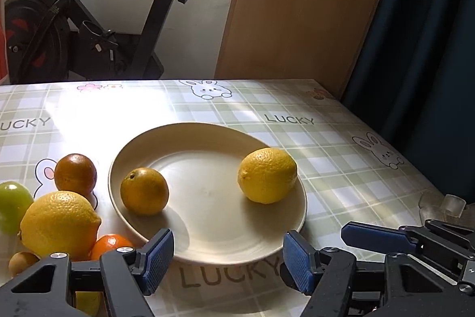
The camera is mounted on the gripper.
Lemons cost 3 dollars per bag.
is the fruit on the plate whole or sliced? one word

Whole

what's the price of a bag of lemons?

A bag of lemons costs 3 dollars.

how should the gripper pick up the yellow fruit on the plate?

gently, around its middle

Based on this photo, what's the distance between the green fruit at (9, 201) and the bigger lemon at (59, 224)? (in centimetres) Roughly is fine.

6 cm

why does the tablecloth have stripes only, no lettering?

It does have lettering, the word LUCKY is printed on it.

